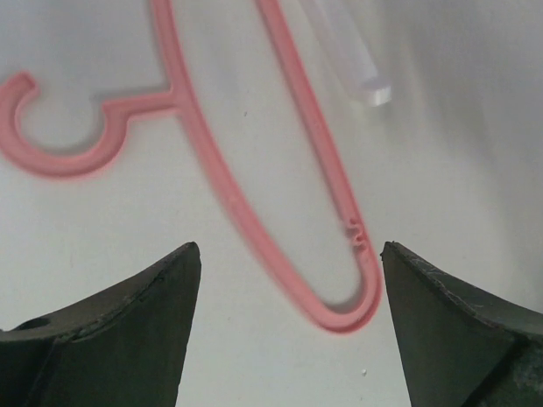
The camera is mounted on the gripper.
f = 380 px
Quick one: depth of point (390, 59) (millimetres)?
approximately 383 millimetres
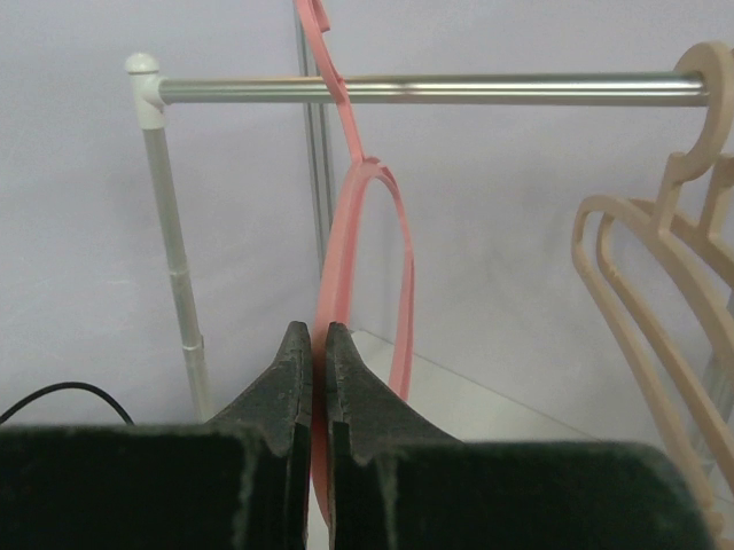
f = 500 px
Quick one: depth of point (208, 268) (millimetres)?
approximately 806 millimetres
